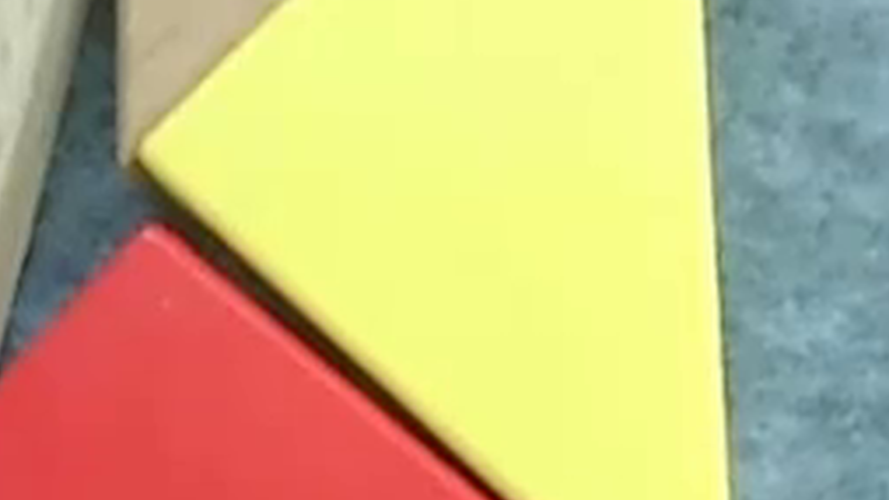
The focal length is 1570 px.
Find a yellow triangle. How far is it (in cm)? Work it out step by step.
Position in the image: (456, 145)
Opposite edges: (171, 192), (709, 163)
Apparent span = √((709 − 171)² + (192 − 163)²) = 539 px
Real span ≈ 4.6 cm
Distance from the camera = focal length × real span ÷ apparent span = 1570 × 4.6 ÷ 539 = 13.4 cm
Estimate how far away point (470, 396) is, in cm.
13.1
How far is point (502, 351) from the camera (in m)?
0.132
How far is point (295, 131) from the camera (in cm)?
13.4
